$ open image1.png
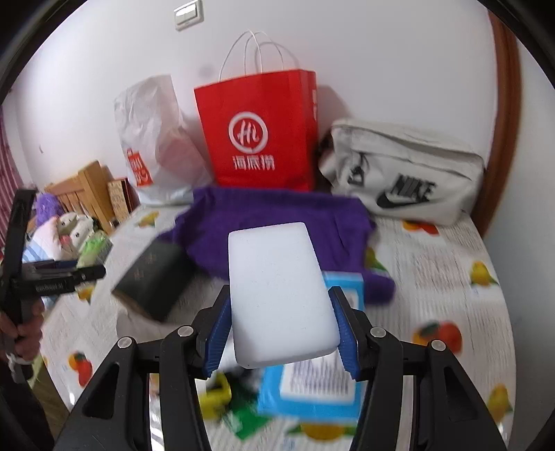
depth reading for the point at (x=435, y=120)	35 centimeters.
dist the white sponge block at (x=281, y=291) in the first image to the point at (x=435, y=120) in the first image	53 centimeters.
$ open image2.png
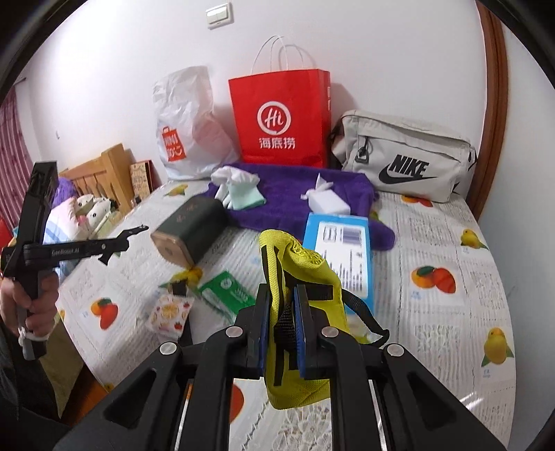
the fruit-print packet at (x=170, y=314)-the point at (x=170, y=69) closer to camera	The fruit-print packet at (x=170, y=314).
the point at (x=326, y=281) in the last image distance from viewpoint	13 centimeters.
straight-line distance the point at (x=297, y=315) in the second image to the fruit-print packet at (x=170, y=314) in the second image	23 centimeters.
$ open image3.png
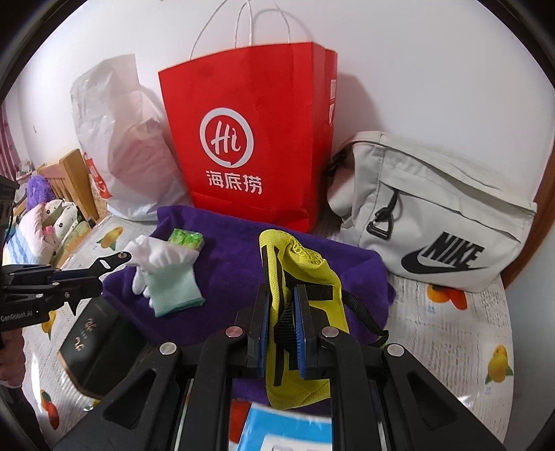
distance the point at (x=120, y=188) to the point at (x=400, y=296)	47 centimeters.
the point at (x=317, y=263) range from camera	13 centimeters.
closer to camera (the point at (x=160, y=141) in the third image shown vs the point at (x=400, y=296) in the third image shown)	The point at (x=400, y=296) in the third image shown.
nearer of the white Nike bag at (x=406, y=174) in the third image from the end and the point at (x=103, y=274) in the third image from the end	The point at (x=103, y=274) in the third image from the end.
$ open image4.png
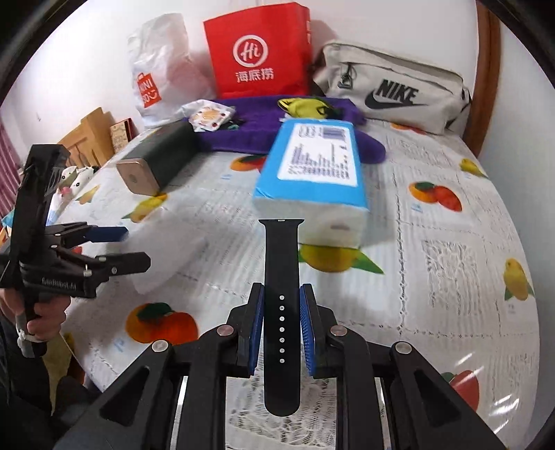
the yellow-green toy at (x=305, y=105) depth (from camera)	28 centimeters.
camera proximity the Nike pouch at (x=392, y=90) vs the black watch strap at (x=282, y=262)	The black watch strap.
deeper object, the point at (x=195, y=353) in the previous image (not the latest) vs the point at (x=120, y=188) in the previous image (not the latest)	The point at (x=120, y=188) in the previous image (not the latest).
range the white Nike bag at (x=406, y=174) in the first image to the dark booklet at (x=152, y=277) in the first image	44 centimeters.
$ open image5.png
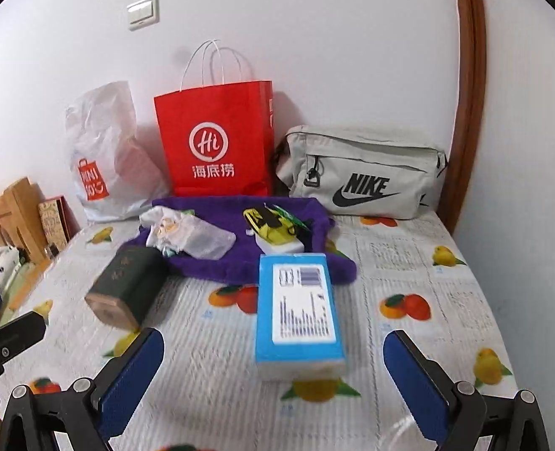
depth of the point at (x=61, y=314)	31 centimeters.
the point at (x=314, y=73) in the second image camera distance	36 centimeters.
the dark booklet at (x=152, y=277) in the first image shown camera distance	24 centimeters.
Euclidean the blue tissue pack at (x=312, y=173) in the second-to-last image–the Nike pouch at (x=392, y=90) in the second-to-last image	35 centimeters.
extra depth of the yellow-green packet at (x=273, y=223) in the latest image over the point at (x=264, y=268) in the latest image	8 centimeters.
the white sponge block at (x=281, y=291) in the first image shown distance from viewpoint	10 centimeters.
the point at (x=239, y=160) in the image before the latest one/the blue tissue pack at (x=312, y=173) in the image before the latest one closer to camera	The blue tissue pack at (x=312, y=173) in the image before the latest one.
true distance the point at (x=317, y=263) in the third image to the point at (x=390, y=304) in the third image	18 centimeters.
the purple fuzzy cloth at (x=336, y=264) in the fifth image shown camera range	37 centimeters.
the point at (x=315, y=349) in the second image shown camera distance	7 centimeters.
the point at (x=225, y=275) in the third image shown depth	28 centimeters.
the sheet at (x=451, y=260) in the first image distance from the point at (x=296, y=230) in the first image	34 centimeters.
